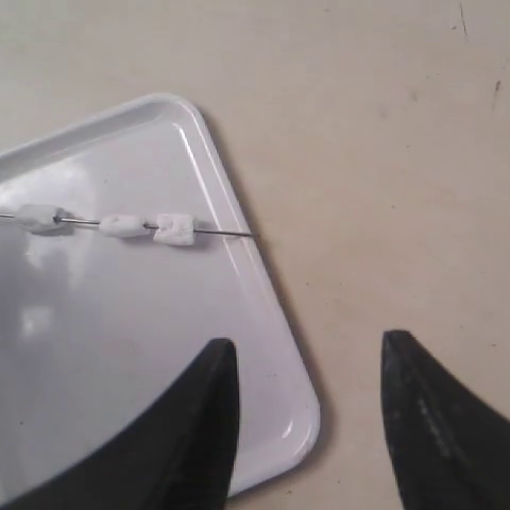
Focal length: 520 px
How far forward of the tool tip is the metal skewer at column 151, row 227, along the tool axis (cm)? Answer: 23.6 cm forward.
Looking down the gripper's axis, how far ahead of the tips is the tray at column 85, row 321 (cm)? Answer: About 20.2 cm, forward only.
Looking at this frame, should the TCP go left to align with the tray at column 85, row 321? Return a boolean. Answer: true
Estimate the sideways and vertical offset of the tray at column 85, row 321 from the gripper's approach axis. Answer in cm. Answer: Move 14.2 cm left and 10.0 cm down.
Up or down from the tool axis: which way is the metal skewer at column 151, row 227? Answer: Go down.
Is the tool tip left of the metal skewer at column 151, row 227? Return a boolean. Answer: false
